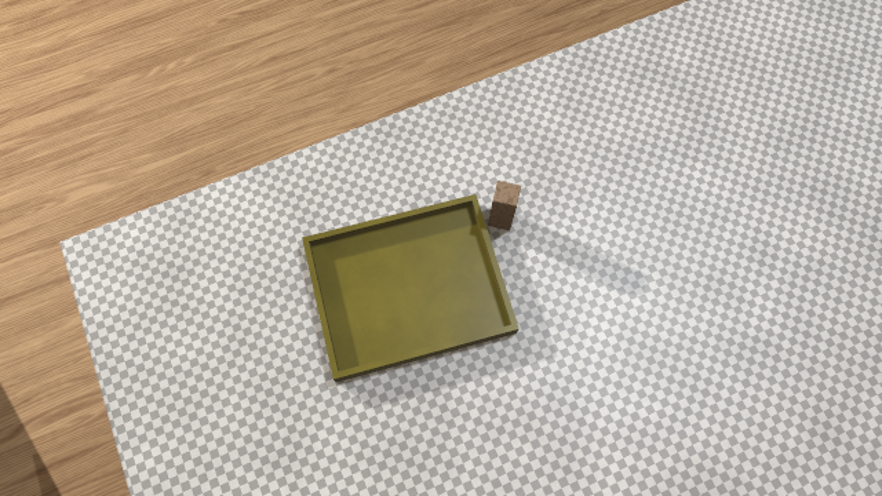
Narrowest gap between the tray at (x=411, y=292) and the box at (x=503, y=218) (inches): 0.2
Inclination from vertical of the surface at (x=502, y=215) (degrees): 0
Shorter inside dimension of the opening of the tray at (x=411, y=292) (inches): 5.7
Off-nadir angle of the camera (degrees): 20
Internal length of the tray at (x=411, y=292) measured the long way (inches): 7.1
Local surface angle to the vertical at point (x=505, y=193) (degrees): 90
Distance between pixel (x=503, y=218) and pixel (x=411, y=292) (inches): 5.0
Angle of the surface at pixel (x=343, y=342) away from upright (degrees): 90
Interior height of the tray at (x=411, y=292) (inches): 0.6
